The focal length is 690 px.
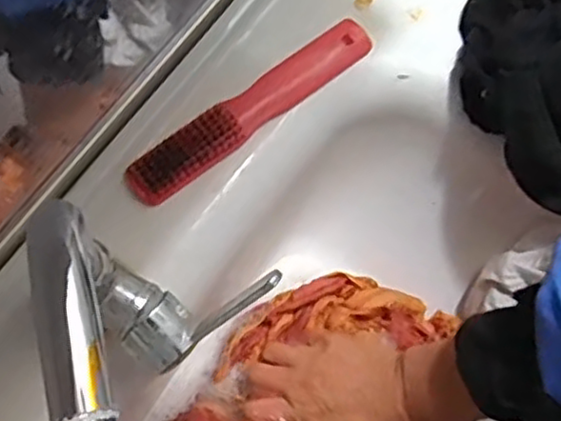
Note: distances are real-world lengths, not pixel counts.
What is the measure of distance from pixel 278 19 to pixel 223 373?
11.30 inches

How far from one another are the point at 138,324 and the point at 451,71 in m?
0.31

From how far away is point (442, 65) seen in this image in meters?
0.55

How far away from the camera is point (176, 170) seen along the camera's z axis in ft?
1.55

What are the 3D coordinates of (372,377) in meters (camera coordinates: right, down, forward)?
(0.062, 0.118, 0.490)

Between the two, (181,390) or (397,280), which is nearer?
(181,390)

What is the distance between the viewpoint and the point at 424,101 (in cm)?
54.9

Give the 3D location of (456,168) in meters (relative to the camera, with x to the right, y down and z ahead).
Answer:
(0.135, -0.032, 0.565)

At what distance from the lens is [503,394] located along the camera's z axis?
41.6 cm

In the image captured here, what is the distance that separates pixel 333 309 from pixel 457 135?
165 mm

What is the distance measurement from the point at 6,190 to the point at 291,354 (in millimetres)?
252

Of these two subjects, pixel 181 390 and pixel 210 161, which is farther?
pixel 181 390

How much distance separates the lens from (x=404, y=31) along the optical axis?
21.79 inches

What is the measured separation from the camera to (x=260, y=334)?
539mm

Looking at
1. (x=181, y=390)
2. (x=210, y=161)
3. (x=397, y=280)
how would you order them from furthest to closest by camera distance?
(x=397, y=280)
(x=181, y=390)
(x=210, y=161)

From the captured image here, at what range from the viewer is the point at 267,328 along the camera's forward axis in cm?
54.0

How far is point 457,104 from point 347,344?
0.20 meters

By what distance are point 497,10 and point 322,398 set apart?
1.037 feet

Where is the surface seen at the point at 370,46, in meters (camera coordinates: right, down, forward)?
(0.065, -0.122, 0.533)

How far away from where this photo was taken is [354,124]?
0.56 meters

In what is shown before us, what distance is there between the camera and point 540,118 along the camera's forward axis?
18.99 inches

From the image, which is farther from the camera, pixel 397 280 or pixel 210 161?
pixel 397 280

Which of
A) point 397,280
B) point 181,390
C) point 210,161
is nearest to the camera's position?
point 210,161
